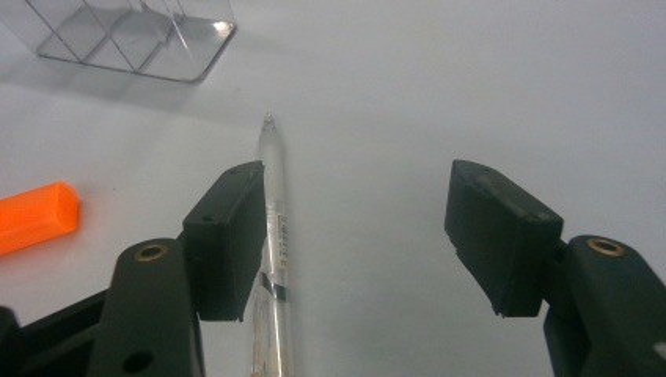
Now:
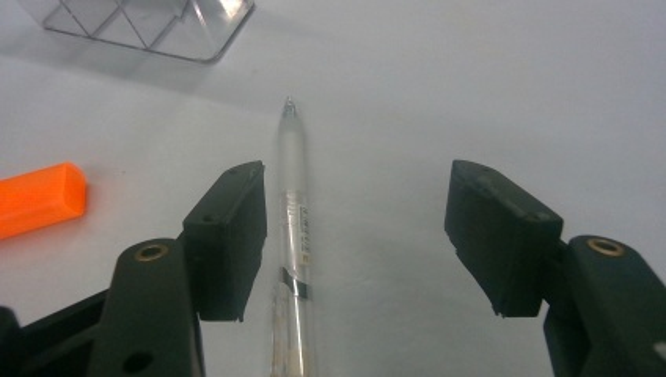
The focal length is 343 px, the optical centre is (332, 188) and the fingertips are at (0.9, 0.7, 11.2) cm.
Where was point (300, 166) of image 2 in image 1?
[279, 177]
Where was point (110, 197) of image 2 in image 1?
[101, 213]
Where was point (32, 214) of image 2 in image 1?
[27, 231]
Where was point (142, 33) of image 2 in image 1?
[130, 58]
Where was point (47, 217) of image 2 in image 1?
[42, 233]
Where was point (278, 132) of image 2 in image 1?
[259, 146]
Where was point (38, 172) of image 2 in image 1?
[32, 191]
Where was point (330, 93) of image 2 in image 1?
[309, 108]
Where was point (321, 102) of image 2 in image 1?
[299, 117]
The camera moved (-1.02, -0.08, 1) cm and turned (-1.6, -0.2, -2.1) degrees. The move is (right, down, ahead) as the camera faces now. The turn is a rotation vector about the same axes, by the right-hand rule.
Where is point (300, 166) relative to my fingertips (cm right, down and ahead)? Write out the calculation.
In image 1: (279, 177)
Lens distortion: small
With the camera's turn undone = (279, 177) rotated by (1.6, 0.2, 2.1) degrees = (281, 165)
Shift in x = 281 - 300 = -19 px
Pixels from centre = 281 - 332 = -51 px
Depth = (focal length * move right - pixels from centre * move ahead) / shift = (343 * (-1.02) - (-51) * 1) / (-19) = (-349.86 - (-51)) / (-19) = -298.86 / (-19) = 15.7 cm
Right of the camera = (x - centre x) * depth / focal length = (300 - 332) * 15.7 / 343 = -1.5 cm
Down from the camera = (y - centre y) * depth / focal length = (166 - 188) * 15.7 / 343 = -1.0 cm
From the fingertips = (right, down, depth) - fingertips = (-1.5, -1.0, 15.7) - (0.9, 0.7, 11.2) = (-2.4, -1.7, 4.5) cm
Is that point where the fingertips would close? no
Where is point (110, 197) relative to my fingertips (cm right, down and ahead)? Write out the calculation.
In image 1: (101, 213)
Lens distortion: small
With the camera's turn undone = (101, 213) rotated by (1.6, 0.2, 2.1) degrees = (102, 195)
Shift in x = 102 - 110 = -8 px, too small to triangulate
Estimated depth ≈ 15.3 cm
Right of the camera = (x - centre x) * depth / focal length = (110 - 332) * 15.3 / 343 = -9.9 cm
Down from the camera = (y - centre y) * depth / focal length = (197 - 188) * 15.3 / 343 = 0.4 cm
From the fingertips = (right, down, depth) - fingertips = (-9.9, 0.4, 15.3) - (0.9, 0.7, 11.2) = (-10.8, -0.3, 4.1) cm
Is that point where the fingertips would close? no
